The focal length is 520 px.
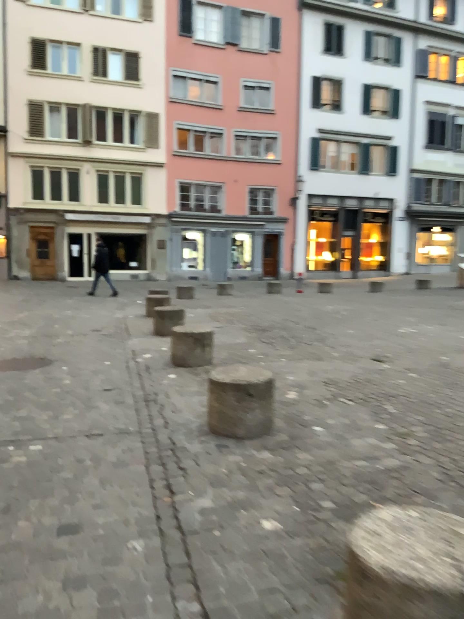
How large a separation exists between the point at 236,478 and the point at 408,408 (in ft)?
6.22

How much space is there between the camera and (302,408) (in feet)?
14.2

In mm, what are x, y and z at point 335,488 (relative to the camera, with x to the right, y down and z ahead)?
(583, 1032, 2883)

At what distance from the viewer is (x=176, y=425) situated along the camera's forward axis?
394cm

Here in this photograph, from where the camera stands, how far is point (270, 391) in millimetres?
3689

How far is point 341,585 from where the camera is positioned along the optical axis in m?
2.05

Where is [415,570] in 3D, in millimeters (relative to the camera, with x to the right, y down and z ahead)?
(517, 750, 1451)

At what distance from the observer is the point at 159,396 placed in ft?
15.4

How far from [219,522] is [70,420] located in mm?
1856

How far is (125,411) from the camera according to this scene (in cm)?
427

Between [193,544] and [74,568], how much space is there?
1.69 ft

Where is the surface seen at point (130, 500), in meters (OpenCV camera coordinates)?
(-0.53, 1.04, 2.74)

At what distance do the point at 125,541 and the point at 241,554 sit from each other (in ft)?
1.74

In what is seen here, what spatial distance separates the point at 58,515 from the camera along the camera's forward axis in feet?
8.42

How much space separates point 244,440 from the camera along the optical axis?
11.8 feet

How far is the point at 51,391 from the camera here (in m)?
4.71
